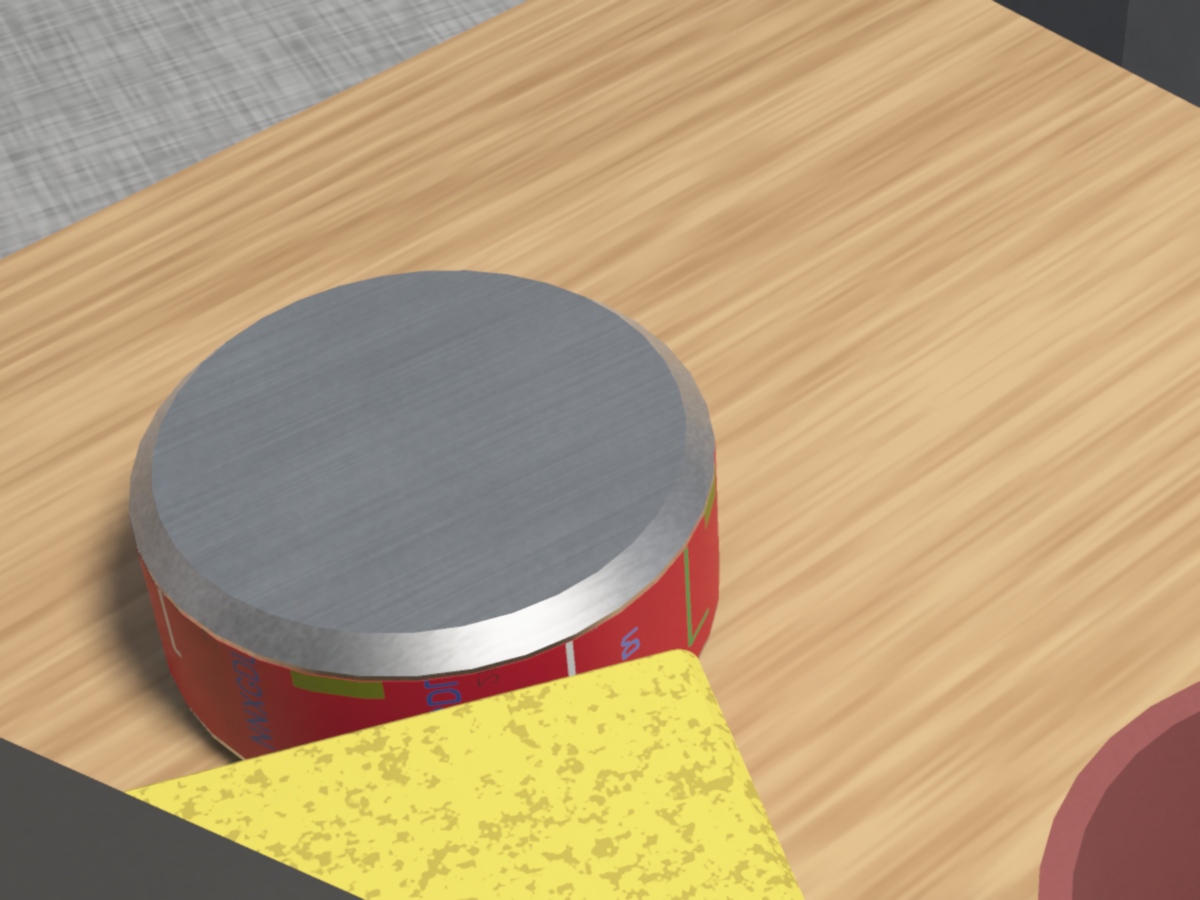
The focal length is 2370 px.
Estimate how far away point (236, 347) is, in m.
0.358
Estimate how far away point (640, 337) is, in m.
0.354
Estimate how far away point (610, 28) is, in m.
0.481
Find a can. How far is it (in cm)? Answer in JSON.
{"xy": [422, 505], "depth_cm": 33.0}
